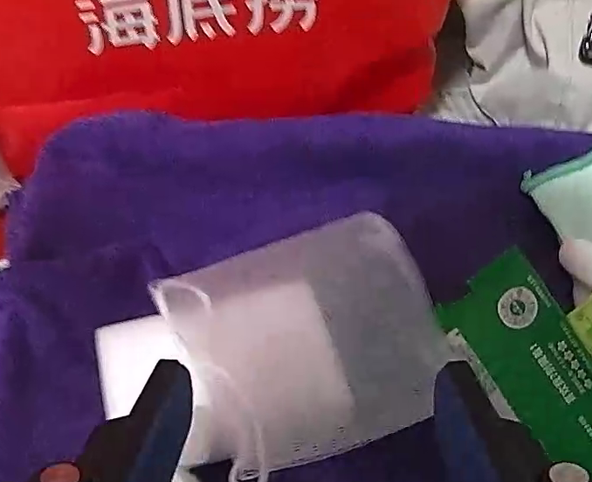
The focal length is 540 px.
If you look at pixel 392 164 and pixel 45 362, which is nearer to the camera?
pixel 45 362

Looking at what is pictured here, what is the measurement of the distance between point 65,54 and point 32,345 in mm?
118

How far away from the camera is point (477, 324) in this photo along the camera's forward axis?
0.209m

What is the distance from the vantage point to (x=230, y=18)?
0.667 ft

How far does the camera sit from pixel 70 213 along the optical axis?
21.2 cm

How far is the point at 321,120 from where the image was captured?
0.241 m

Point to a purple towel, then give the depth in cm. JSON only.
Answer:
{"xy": [253, 188], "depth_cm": 24.1}

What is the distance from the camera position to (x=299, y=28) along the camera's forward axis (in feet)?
0.698

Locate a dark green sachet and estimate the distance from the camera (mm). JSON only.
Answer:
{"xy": [550, 389], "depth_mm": 187}

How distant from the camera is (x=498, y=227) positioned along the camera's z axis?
24.3 centimetres

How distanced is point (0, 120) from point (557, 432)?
27.8cm

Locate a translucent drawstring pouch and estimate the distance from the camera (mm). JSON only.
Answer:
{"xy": [288, 328], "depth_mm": 180}

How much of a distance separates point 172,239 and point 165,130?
0.159 feet

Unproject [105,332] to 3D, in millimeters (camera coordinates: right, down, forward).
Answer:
(-68, 32, 180)

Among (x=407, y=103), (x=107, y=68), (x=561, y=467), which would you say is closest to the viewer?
(x=561, y=467)

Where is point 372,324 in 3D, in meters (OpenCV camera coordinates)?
(0.028, 0.031, 0.193)

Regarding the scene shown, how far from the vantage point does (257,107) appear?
24.4 centimetres

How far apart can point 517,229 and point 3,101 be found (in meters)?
0.250

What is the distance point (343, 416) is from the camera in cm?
17.0

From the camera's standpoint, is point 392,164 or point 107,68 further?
point 392,164
